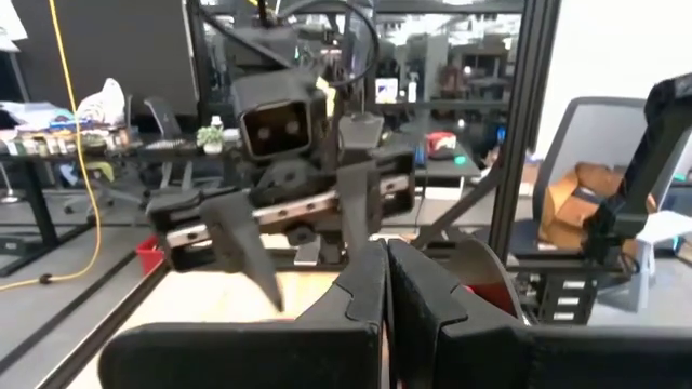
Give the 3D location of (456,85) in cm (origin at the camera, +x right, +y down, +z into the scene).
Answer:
(117.3, -122.5, 380.2)

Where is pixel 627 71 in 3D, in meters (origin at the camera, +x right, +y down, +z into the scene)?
(1.534, -0.697, 1.906)

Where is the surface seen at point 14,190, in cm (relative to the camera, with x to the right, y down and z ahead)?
(-365.8, -8.1, 378.4)

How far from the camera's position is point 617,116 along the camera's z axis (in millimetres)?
1413

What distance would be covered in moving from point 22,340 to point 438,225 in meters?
2.241

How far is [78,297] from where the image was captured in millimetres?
2119

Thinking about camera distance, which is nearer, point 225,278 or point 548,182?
point 225,278

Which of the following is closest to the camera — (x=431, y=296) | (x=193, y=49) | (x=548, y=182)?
(x=431, y=296)

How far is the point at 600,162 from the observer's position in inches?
56.56

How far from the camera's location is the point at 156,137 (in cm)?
236.9

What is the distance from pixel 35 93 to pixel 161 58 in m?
1.321

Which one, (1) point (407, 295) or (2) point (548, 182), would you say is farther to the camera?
(2) point (548, 182)

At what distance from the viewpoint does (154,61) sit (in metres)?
3.092

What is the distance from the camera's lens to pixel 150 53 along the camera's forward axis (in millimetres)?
3071

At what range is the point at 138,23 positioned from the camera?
2986 mm

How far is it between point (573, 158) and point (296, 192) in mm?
1645

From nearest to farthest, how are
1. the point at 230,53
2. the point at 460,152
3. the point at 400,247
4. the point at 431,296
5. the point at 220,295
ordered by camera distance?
1. the point at 431,296
2. the point at 400,247
3. the point at 230,53
4. the point at 220,295
5. the point at 460,152

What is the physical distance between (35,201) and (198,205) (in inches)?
130.26

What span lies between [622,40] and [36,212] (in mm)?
4057

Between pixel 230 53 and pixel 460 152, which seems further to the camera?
pixel 460 152

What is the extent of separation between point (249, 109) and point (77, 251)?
128.14 inches

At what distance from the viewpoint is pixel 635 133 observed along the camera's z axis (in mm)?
1359

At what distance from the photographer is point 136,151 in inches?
81.05
